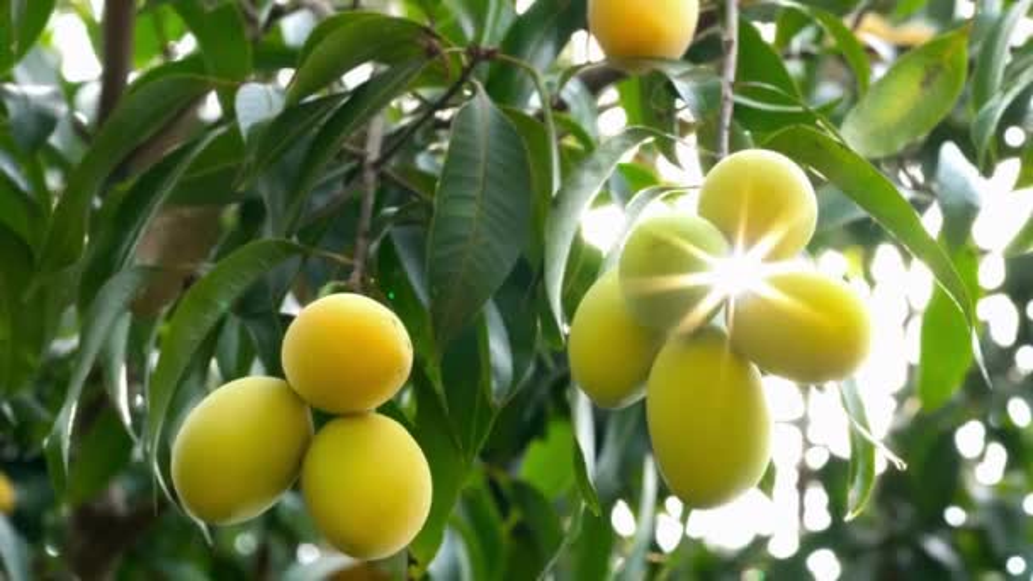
(1) What's the length of the vector from the ripe yellow plum at [707, 420] to the cluster of yellow fruit at [702, 357]? I need it in inches.
Solution: The cluster of yellow fruit at [702, 357] lies at a distance from the ripe yellow plum at [707, 420] of about 0.8 in.
(2) How far apart, point to point, are the green leaf at [476, 216] and the spot at [641, 357]? I need it in inches.
Solution: The Euclidean distance from the green leaf at [476, 216] to the spot at [641, 357] measures 3.7 in.
(3) Give me the depth of the ripe yellow plum at [707, 420]. I need it in inches.
Solution: The estimated depth of the ripe yellow plum at [707, 420] from the camera is 28.5 in.
(4) What's the length of the vector from the spot at [179, 347] to the spot at [264, 56]? I need it in inches.
Solution: The estimated distance from the spot at [264, 56] to the spot at [179, 347] is 12.8 in.
(5) From the camera's point of view, how much farther is the spot at [264, 56] than the green leaf at [476, 216]? I need it in inches.
Solution: Relative to the green leaf at [476, 216], the spot at [264, 56] is further back by 12.5 in.
(6) The spot at [641, 357] — depth? I need it in inches.
Solution: Judging by eye, the spot at [641, 357] is 29.4 in from the camera.
